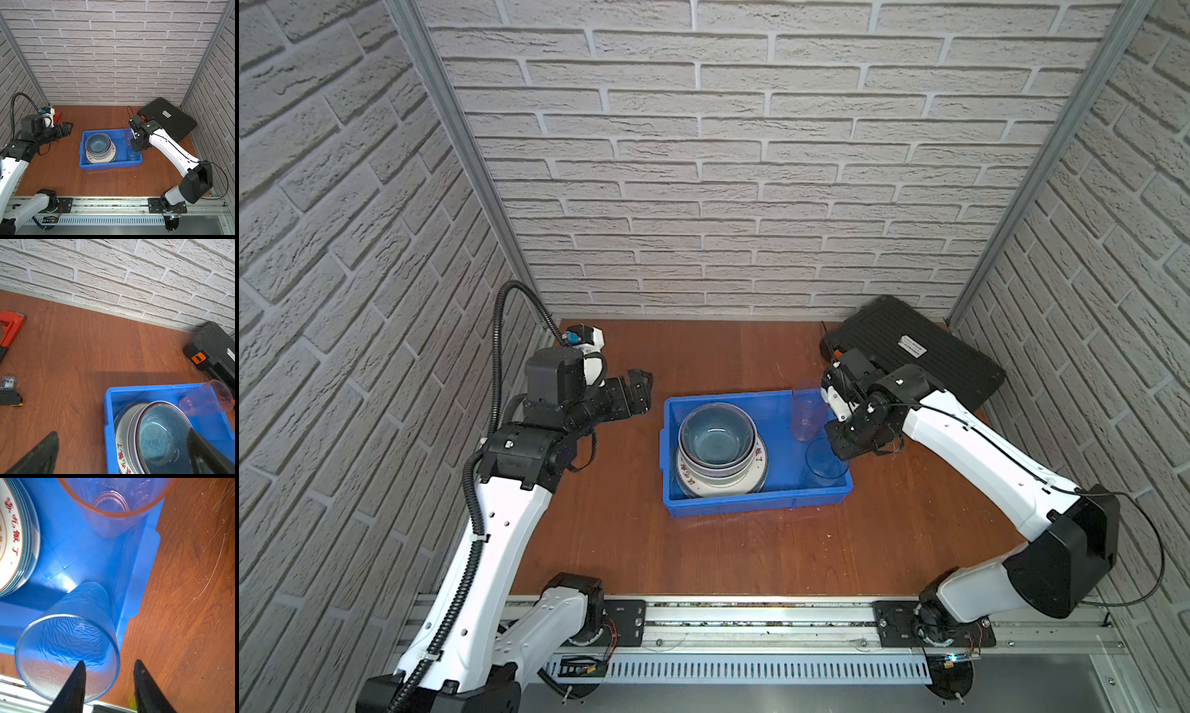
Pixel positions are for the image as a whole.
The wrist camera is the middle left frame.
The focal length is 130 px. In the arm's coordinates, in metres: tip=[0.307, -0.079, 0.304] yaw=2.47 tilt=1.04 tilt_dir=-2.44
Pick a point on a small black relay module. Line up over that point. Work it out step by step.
Small black relay module: pixel (2, 397)
Spot straight below the gripper: (84, 445)
Error right in the picture ≈ -0.198 m
Error up in the picture ≈ 0.087 m
Picture right, in the arm's axes = (cos(yaw), sin(yaw)) = (cos(2.47), sin(2.47)) = (-0.783, 0.622)
Picture up, in the arm's axes = (-sin(yaw), cos(yaw)) = (-0.622, -0.783)
Move = error right · picture right + error up · picture up = -0.198 · (-0.783, 0.622) + 0.087 · (-0.622, -0.783) = (0.101, -0.191) m
Target = tip + move = (0.307, -0.079) + (0.101, -0.191) = (0.408, -0.270) m
Length of the move = √(0.101² + (-0.191)²) = 0.216 m
Lined up before the move (within 0.02 m)? 0.216 ≥ 0.02, so no
